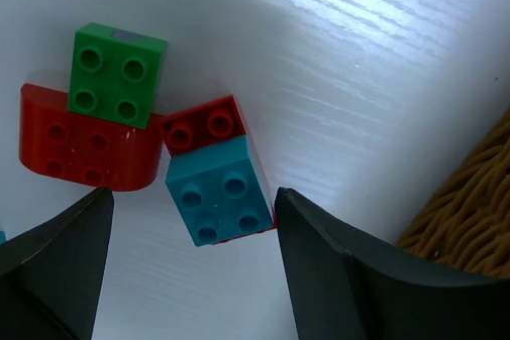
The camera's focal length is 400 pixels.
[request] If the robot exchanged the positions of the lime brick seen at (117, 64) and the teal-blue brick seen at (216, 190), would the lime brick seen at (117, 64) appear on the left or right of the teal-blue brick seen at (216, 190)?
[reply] Right
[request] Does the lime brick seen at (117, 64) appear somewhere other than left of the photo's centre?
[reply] No
